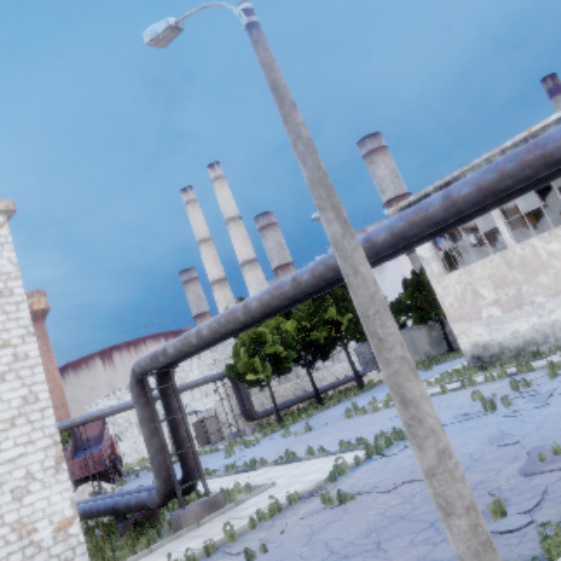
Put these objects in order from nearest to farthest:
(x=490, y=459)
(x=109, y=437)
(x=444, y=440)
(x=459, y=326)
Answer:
(x=444, y=440), (x=490, y=459), (x=459, y=326), (x=109, y=437)

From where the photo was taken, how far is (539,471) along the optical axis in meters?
11.6

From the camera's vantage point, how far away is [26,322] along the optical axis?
53.8 feet

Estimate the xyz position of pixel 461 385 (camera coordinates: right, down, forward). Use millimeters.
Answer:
(8294, 4733, 27536)

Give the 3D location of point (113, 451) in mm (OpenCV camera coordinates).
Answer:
(-15012, 14900, 49546)

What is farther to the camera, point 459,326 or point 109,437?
point 109,437

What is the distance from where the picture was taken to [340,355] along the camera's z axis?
6231cm

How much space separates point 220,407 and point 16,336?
33694mm

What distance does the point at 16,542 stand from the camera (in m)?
14.4

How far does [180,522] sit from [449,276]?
2018 cm

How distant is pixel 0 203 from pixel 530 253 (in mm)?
24066

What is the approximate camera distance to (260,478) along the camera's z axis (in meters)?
22.4

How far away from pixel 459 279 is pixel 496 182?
73.5 ft

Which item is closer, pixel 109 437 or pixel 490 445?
pixel 490 445

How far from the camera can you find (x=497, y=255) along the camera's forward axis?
1161 inches

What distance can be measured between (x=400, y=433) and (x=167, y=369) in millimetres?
8176

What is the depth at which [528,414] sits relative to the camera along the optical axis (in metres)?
17.0

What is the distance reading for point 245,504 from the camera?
60.4 feet

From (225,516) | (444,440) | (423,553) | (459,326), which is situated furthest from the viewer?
(459,326)

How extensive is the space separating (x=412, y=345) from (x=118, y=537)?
135 ft

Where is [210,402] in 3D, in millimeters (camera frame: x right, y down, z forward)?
(-6365, 10451, 49341)

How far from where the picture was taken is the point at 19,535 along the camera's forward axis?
14509mm

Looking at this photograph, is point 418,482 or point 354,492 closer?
point 418,482
